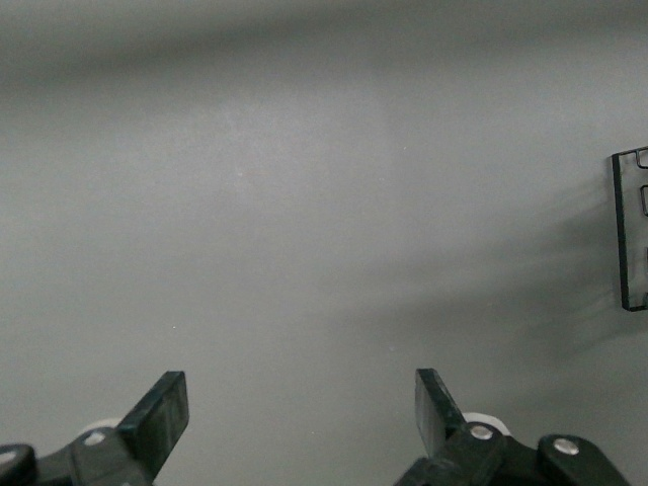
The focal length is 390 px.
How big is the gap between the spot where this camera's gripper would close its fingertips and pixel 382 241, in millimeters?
415

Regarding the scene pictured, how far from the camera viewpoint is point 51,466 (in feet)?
0.34

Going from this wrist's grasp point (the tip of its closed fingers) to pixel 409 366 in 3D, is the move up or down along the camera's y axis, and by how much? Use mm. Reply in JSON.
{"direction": "down", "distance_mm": 116}

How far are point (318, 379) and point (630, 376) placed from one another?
0.47 metres

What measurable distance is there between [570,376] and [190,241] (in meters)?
0.60

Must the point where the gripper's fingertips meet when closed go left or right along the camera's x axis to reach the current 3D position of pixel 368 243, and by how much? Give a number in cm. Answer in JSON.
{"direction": "right", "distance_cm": 6.9}

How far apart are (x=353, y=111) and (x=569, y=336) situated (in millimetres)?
454

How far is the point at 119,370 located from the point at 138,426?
1.884 feet

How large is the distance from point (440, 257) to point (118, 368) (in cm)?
51.7

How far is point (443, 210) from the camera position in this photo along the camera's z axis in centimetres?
55.4

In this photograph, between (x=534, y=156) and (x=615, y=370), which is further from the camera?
(x=615, y=370)

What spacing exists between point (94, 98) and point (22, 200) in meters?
0.19

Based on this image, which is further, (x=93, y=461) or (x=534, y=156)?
(x=534, y=156)

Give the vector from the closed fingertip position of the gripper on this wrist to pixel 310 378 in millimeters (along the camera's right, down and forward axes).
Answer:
(-15, 137, 433)

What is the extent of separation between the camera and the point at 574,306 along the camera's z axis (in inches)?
22.41

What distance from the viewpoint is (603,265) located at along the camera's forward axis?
0.56 metres

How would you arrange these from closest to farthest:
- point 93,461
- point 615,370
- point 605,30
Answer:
point 93,461 → point 605,30 → point 615,370

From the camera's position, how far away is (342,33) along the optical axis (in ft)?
1.71

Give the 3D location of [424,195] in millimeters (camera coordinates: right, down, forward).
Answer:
(137, -72, 552)

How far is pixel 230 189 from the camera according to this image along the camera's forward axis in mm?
558

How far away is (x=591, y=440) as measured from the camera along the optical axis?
1.962 ft

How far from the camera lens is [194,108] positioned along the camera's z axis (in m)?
0.54

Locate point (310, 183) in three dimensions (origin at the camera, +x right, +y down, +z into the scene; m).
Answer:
(-0.024, -0.089, 0.553)

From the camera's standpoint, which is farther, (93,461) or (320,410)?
(320,410)

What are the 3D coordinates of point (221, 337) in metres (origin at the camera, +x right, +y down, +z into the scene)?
(-0.160, 0.136, 0.591)

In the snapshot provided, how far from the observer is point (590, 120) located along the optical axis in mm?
530

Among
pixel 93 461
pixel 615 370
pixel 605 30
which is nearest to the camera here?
pixel 93 461
